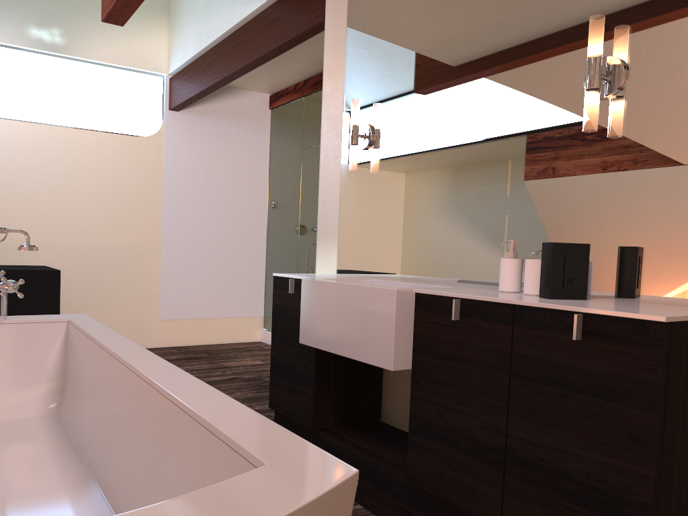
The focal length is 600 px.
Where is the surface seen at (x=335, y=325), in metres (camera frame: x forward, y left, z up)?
(2.21, 0.03, -0.16)

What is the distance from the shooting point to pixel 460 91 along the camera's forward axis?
2313 mm

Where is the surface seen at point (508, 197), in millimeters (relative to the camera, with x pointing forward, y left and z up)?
(2094, -580, 295)

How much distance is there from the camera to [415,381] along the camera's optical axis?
77.1 inches

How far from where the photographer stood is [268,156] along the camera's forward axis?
19.8ft

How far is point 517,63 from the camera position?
6.84 ft

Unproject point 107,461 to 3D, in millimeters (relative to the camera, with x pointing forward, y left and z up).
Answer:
(1672, 663, -504)

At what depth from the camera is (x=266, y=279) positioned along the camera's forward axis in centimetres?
608

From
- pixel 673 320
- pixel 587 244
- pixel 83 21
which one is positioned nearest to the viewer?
pixel 673 320

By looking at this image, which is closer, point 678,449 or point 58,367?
point 678,449

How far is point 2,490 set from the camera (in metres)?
1.61

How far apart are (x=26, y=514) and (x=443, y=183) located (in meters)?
1.78

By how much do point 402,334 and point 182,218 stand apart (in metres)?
4.11

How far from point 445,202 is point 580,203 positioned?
61 cm

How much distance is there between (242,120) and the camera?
589 centimetres

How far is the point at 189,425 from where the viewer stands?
1.15 metres

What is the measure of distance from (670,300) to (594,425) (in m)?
0.46

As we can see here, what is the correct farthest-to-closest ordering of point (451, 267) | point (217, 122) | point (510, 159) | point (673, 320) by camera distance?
point (217, 122) > point (451, 267) > point (510, 159) > point (673, 320)

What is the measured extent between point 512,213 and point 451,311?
19.6 inches

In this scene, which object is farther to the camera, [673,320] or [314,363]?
[314,363]

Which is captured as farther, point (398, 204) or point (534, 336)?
point (398, 204)

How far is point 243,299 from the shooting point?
5991mm

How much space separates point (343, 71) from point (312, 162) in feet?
7.62
